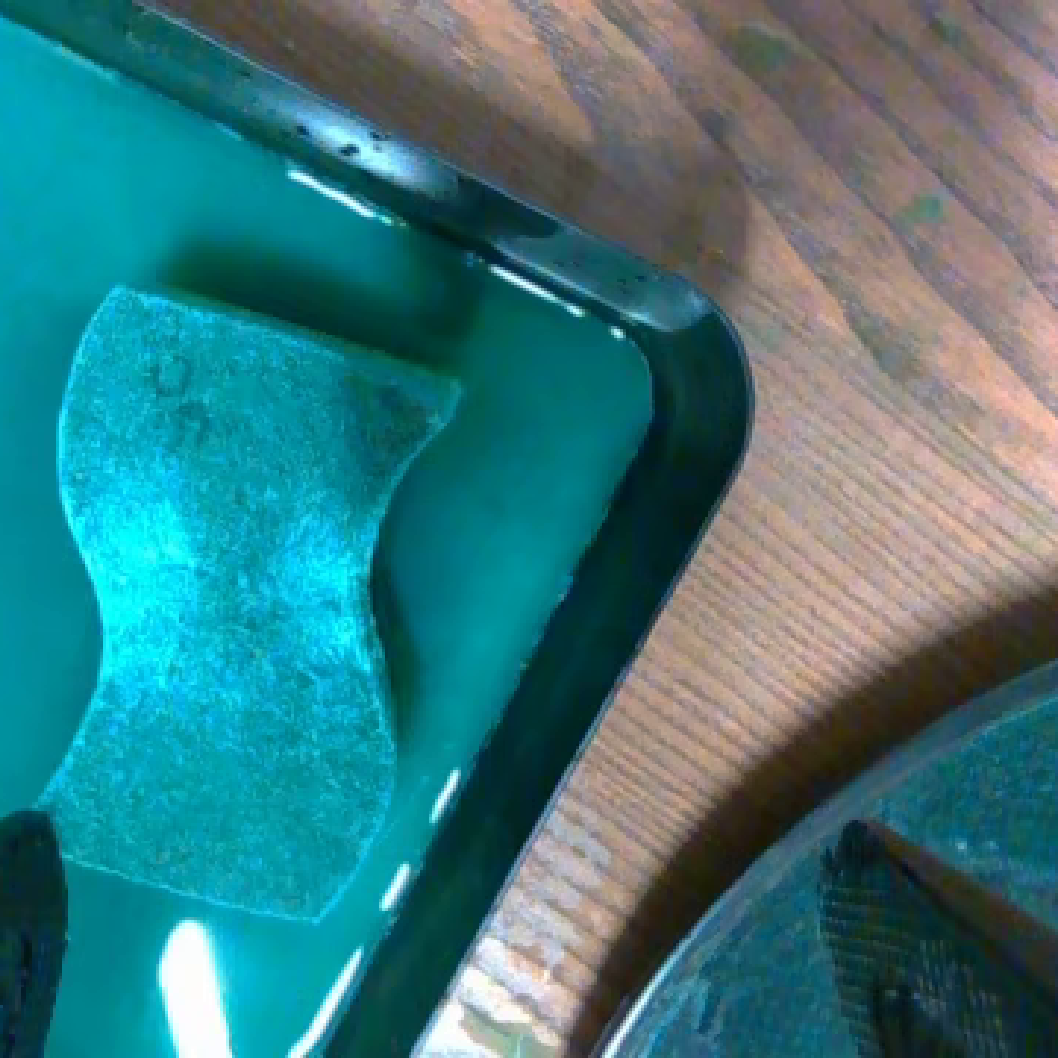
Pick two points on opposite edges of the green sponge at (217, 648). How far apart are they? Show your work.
Real size ~ 11.4 cm
Edge pixels: (177, 895), (272, 321)
Size in pixels = sqrt((272 - 177)**2 + (895 - 321)**2) = 582 px
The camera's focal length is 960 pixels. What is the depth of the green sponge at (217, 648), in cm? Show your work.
Depth = focal length * real size / size in pixels = 960 * 11.4 / 582 = 18.8 cm
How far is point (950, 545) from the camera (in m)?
0.216
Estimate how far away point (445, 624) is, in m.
0.209
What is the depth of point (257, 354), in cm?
17.1
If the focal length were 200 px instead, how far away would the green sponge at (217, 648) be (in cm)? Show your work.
Depth = focal length * real size / size in pixels = 200 * 11.4 / 582 = 3.9 cm
